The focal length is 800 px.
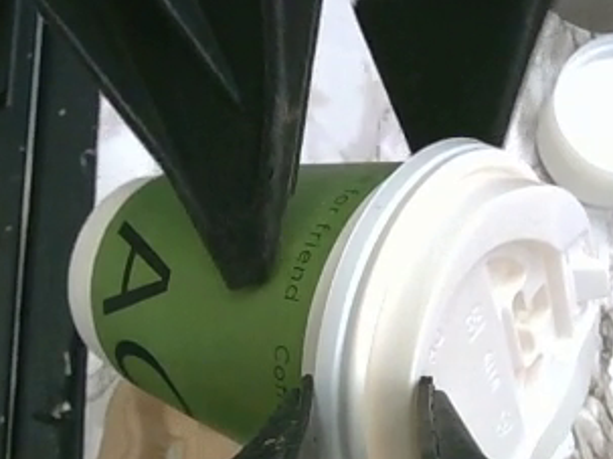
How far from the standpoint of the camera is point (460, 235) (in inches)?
5.75

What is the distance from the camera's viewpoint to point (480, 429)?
166 millimetres

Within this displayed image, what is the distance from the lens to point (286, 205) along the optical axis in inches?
6.20

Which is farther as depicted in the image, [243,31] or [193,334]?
[193,334]

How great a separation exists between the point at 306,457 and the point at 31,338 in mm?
347

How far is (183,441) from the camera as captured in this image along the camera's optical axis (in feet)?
1.363

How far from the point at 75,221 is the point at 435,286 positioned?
34.9 cm

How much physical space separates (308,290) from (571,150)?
0.363 m

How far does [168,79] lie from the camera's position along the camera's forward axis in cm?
16.4

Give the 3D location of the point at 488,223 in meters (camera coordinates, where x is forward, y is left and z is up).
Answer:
(0.151, -0.035, 0.001)

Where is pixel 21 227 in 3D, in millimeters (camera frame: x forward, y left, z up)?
(450, 152, 0)

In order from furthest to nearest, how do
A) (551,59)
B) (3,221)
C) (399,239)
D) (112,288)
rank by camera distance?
(551,59) > (3,221) > (112,288) > (399,239)

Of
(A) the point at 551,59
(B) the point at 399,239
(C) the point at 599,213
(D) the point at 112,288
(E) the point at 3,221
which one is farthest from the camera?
(A) the point at 551,59

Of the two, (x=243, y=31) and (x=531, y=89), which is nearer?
(x=243, y=31)

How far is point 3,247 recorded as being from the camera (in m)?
0.443

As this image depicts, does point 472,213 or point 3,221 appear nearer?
point 472,213

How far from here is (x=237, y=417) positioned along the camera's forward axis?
0.175 m

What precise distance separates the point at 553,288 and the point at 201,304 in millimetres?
80

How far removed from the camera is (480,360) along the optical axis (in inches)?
6.42

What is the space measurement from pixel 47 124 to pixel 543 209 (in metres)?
0.371

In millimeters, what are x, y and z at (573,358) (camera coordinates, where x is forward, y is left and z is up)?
(184, -65, -31)

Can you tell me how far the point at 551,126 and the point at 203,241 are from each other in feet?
1.201

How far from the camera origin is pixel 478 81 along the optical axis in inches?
8.73
